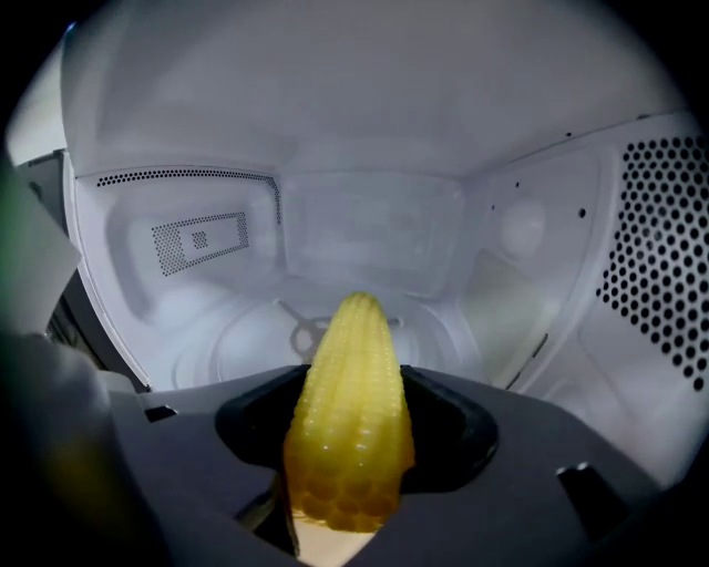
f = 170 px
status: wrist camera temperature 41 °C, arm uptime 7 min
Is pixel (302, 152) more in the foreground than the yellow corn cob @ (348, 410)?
no
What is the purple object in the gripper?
It's not purple; it's yellow.
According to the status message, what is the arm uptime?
7 min
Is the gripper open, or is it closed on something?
The gripper is closed around an object.
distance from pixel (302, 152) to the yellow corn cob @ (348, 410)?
approximately 24.3 centimeters
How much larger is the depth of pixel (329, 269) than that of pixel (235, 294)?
approximately 8.2 centimeters
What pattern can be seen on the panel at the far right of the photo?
It has a grid of many small dark round holes.
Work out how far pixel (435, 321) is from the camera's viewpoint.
approximately 19.1 centimeters
